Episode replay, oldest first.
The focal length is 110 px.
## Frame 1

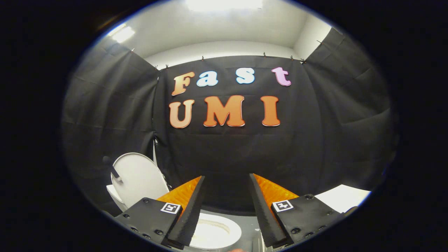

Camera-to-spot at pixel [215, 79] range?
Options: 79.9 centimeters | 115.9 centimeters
115.9 centimeters
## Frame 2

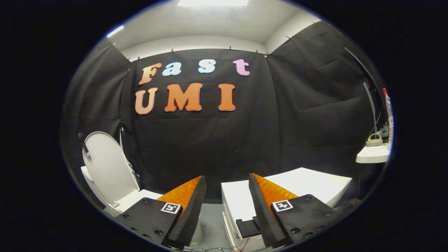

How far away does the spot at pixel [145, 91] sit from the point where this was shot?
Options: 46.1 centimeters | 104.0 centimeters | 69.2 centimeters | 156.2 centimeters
104.0 centimeters
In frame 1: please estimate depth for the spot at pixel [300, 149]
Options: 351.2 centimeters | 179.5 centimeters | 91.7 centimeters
91.7 centimeters
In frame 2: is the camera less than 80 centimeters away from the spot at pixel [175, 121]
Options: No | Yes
No
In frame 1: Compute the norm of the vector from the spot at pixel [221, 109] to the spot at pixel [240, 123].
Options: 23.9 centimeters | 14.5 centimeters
23.9 centimeters
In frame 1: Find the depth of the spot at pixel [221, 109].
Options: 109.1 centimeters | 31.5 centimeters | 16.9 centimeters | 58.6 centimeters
109.1 centimeters
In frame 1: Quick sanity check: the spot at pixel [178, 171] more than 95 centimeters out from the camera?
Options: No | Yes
Yes
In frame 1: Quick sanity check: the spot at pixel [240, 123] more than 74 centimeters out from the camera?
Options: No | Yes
Yes
